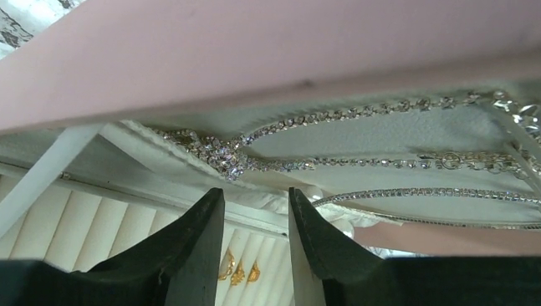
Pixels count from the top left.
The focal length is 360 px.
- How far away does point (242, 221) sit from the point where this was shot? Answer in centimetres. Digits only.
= 21.9
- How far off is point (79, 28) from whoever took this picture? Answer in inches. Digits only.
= 3.7
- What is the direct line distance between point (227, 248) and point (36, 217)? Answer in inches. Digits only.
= 4.1
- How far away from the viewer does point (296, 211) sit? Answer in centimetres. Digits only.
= 11.0
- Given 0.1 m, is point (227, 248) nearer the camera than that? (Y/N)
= N
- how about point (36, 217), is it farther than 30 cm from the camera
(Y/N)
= N
